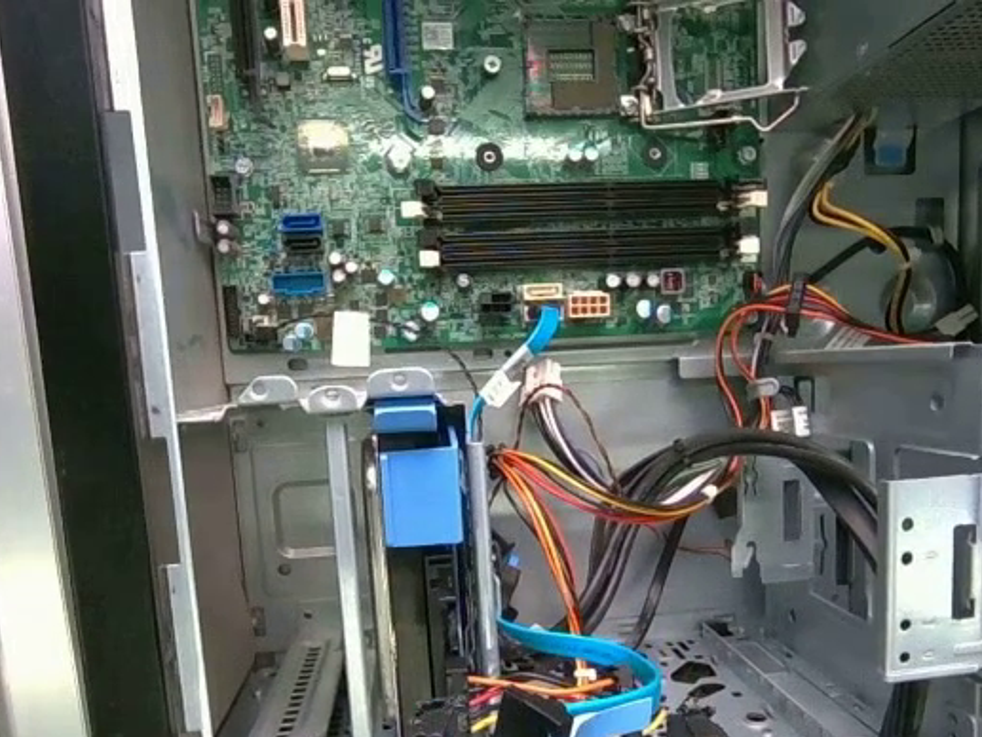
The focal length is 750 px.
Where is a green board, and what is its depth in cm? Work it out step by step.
Position in the image: (323, 141)
Edges: (211, 175), (758, 175)
Apparent span = 758 - 211 = 547 px
Real span ≈ 24.2 cm
Distance from the camera = focal length * real span / apparent span = 750 * 24.2 / 547 = 33.2 cm
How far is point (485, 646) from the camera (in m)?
0.22
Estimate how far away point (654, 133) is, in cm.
33.8
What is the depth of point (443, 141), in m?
0.33
